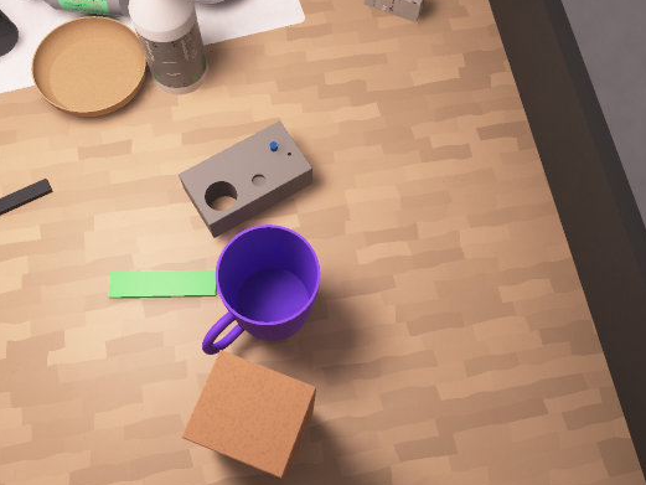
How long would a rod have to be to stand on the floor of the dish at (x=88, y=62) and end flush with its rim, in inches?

1.0

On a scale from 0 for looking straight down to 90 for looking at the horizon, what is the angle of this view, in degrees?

20

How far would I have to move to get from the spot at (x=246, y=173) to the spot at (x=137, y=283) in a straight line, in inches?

6.5

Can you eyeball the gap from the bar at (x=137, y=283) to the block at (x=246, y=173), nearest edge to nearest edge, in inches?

1.5

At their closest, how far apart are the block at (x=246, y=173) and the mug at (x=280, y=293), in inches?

2.1

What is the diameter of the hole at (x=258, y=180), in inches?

0.6

